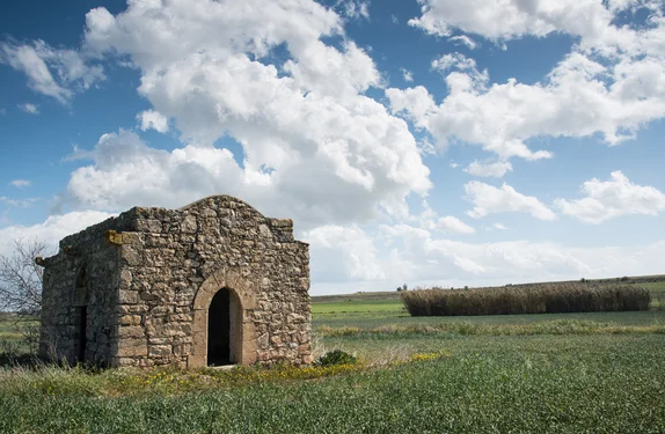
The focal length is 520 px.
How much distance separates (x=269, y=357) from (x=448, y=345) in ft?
37.1

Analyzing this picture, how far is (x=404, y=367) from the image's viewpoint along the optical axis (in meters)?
13.8

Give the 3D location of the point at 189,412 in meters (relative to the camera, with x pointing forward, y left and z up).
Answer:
(8.20, 2.28, -3.12)

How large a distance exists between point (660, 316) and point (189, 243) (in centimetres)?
3665

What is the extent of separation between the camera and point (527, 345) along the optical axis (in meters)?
22.0

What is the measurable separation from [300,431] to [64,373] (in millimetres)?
6277

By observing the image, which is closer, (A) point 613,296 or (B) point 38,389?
(B) point 38,389

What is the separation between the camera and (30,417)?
802cm

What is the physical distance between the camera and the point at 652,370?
13060 mm

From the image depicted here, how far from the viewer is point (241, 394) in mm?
9987

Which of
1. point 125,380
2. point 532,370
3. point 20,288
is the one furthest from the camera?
point 20,288

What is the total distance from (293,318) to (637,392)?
846 centimetres

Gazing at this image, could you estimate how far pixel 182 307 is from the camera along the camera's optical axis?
41.8ft

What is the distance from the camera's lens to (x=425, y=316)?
169 feet

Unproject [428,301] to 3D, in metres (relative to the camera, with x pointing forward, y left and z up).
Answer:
(52.00, -9.60, -8.52)

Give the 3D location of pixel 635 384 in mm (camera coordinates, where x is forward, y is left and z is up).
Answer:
(10748, -6275, -3484)

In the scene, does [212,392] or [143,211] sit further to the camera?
[143,211]

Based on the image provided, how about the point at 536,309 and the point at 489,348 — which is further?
the point at 536,309

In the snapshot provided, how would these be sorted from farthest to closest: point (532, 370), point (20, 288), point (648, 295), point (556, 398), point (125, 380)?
point (648, 295), point (20, 288), point (532, 370), point (125, 380), point (556, 398)

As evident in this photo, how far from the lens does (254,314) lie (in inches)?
549

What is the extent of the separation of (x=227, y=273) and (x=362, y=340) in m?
15.2

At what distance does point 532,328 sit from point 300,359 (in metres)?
21.8

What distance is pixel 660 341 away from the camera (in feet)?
71.8
